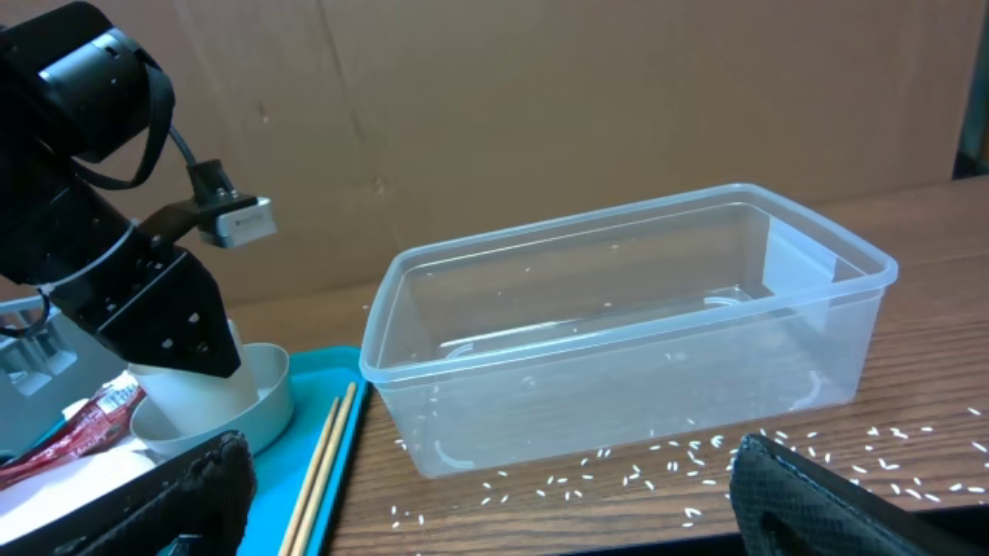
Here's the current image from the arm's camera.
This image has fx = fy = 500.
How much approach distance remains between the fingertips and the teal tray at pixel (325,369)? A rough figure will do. 33 cm in the pointing direction.
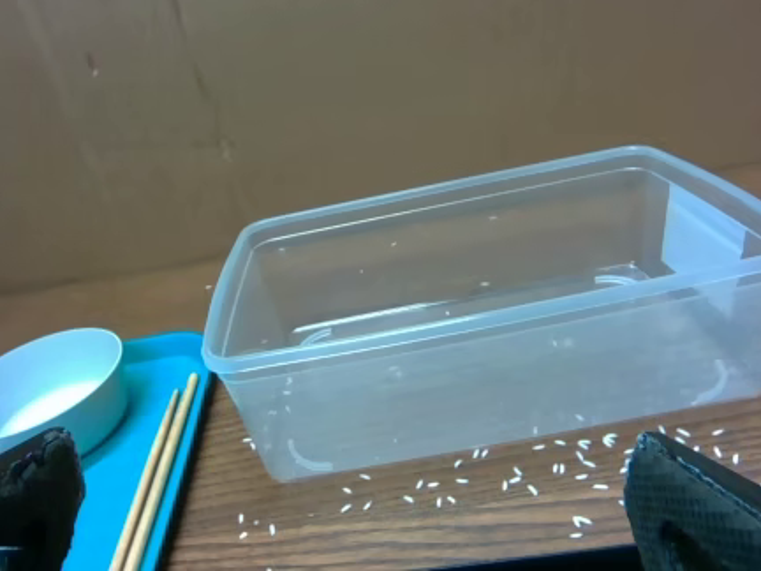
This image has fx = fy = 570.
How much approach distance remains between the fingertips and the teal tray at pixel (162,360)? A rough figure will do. 32 cm in the pointing direction.
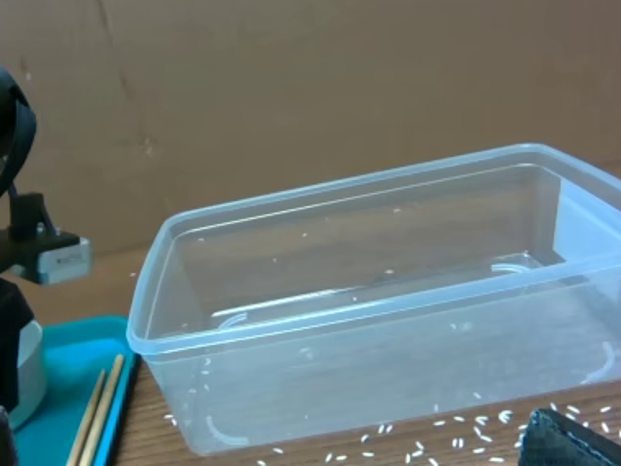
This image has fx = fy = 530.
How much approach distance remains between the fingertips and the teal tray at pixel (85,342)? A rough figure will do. 33 cm in the pointing direction.
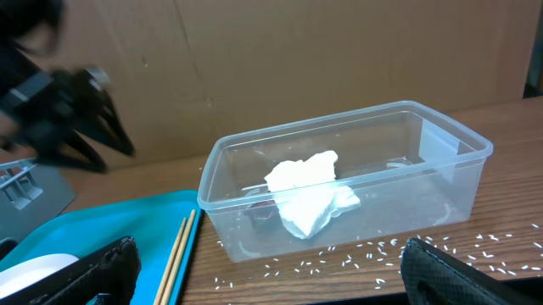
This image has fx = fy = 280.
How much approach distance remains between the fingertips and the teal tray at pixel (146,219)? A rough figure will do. 30 cm in the pointing direction.
